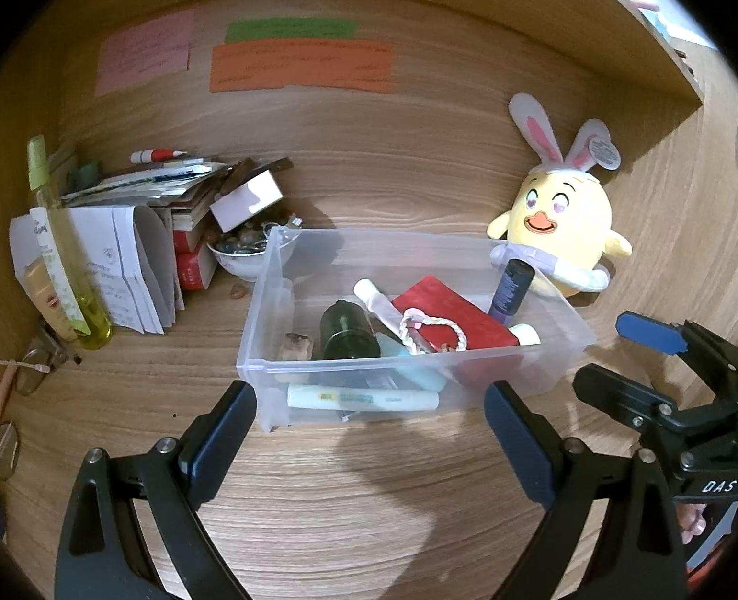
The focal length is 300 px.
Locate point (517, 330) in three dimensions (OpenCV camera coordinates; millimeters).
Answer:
(132, 27, 236)

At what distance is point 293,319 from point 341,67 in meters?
0.286

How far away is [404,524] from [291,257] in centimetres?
24.5

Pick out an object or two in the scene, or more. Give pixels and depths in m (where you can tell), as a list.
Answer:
- dark green bottle [349, 330]: 0.203 m
- wooden desk [371, 510]: 0.149 m
- red packet [459, 311]: 0.259 m
- long pale tube [364, 400]: 0.179 m
- yellow chick plush [559, 223]: 0.287 m
- yellow-green spray bottle [67, 251]

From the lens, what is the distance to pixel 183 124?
0.252 meters

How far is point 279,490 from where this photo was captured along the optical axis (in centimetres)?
15.3

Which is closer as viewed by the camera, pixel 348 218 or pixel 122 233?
pixel 122 233

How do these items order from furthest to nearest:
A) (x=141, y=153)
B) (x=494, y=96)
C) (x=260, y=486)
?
(x=494, y=96) → (x=141, y=153) → (x=260, y=486)

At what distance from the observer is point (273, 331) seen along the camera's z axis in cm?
20.8

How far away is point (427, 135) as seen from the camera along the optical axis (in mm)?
325

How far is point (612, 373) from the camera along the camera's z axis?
9.2cm

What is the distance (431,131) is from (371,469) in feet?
1.202

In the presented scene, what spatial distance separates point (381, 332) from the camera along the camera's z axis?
25.3 cm

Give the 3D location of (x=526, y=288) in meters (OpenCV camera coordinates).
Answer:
(0.130, -0.010, 0.220)

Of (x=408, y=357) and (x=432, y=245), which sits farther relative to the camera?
(x=432, y=245)

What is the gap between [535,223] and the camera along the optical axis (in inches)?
12.34

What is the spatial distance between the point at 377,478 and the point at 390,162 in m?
0.339

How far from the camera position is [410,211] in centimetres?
38.8
